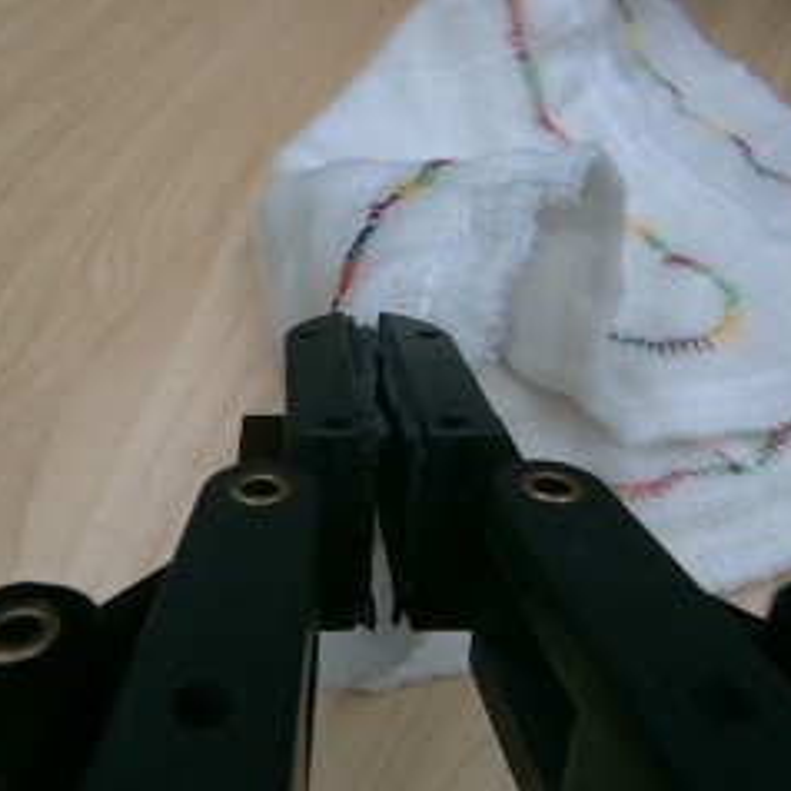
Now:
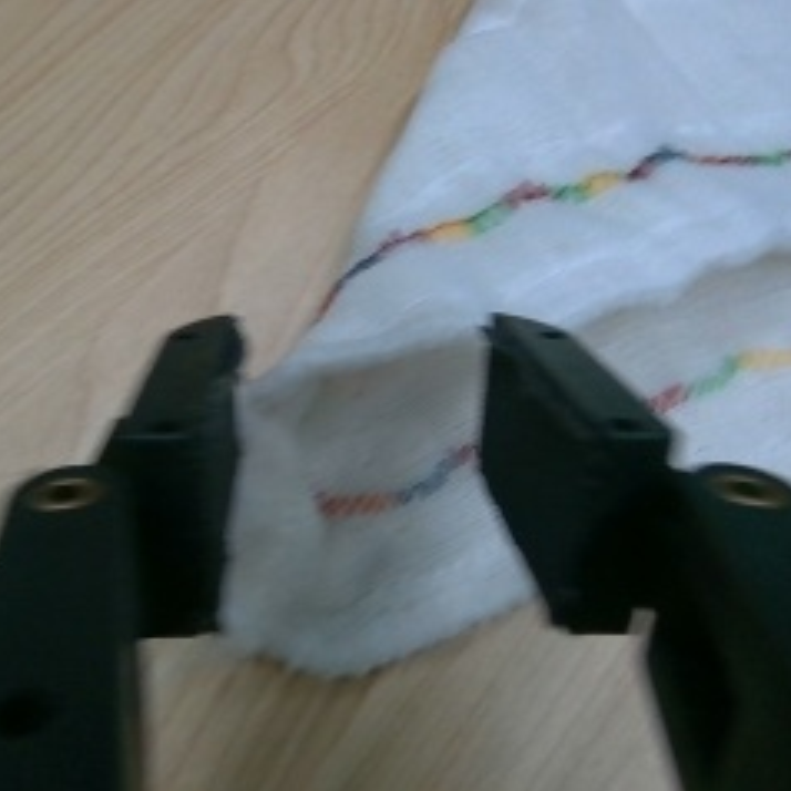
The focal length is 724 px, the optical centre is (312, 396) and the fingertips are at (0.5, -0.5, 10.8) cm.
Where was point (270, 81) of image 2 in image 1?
[72, 306]
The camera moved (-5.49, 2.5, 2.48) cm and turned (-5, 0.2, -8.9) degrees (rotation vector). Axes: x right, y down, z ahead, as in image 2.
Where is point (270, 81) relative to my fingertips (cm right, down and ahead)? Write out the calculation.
Match in image 1: (72, 306)
Lens distortion: small
Without the rotation = (72, 306) rotated by (5, -0.2, 8.9) degrees = (87, 204)
Parallax in x = 87 - 270 = -183 px
Pixels from centre = 87 - 312 = -225 px
Depth = (focal length × move right - pixels from centre × move ahead) / parallax = (724 × (-5.49) - (-225) × 2.48) / (-183) = (-3974.76 - (-558)) / (-183) = -3416.76 / (-183) = 18.7 cm
Right of the camera = (x - centre x) × depth / focal length = (270 - 312) × 18.7 / 724 = -1.1 cm
Down from the camera = (y - centre y) × depth / focal length = (81 - 396) × 18.7 / 724 = -8.1 cm
Offset = (right, down, depth) - fingertips = (-1.1, -8.1, 18.7) - (0.5, -0.5, 10.8) = (-1.6, -7.6, 7.9) cm
If I closed now, would that point be between the fingertips? no
